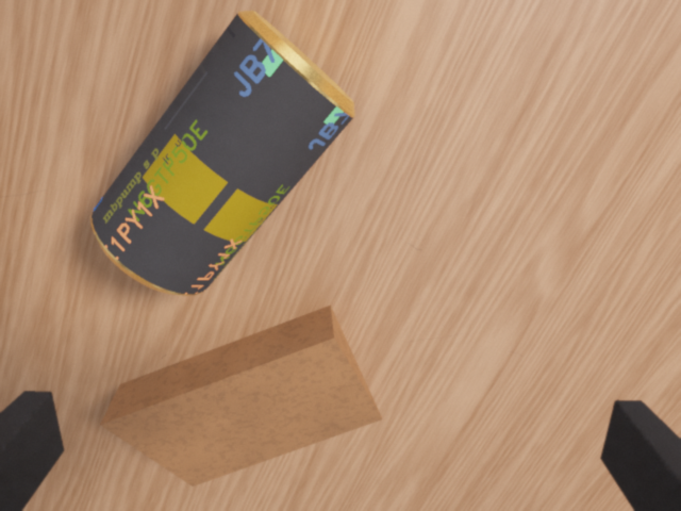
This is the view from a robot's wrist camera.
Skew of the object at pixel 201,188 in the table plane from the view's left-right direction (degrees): 49
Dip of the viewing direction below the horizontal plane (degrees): 66
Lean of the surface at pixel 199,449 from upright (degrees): 69
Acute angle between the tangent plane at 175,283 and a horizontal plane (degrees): 29
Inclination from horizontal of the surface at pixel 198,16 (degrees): 0
